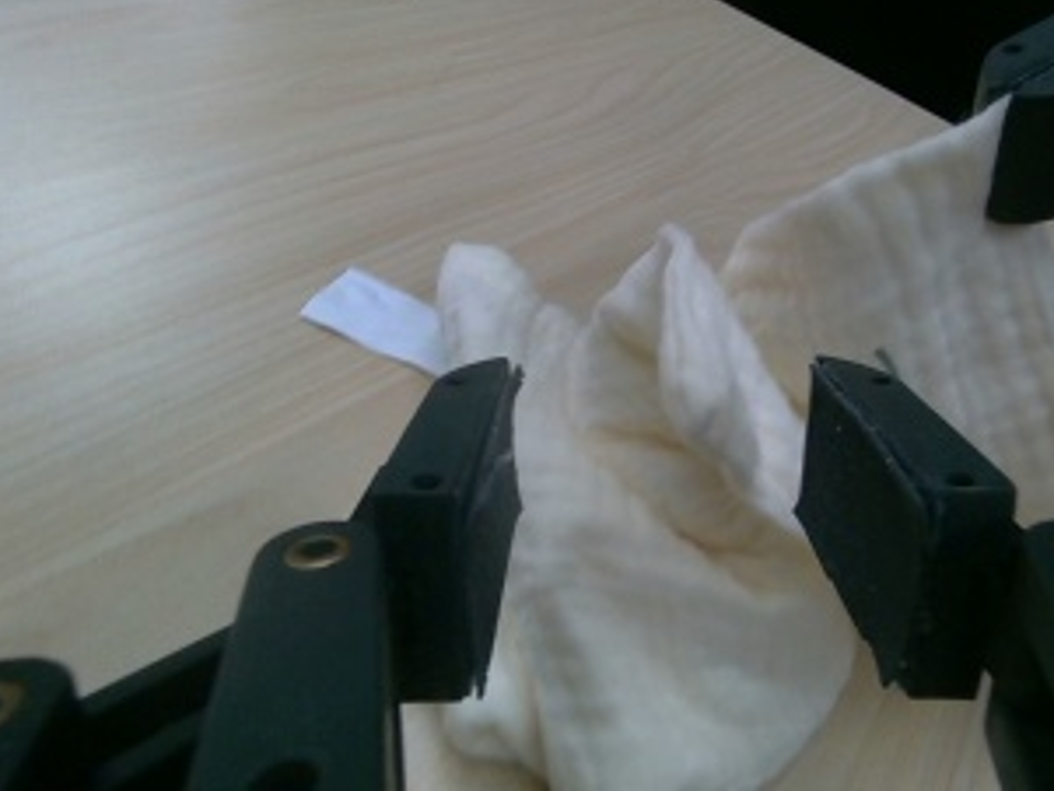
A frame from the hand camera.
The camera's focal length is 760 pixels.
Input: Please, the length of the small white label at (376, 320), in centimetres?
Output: Maybe 4.4 cm.
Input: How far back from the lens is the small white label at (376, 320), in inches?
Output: 9.6 in from the camera.
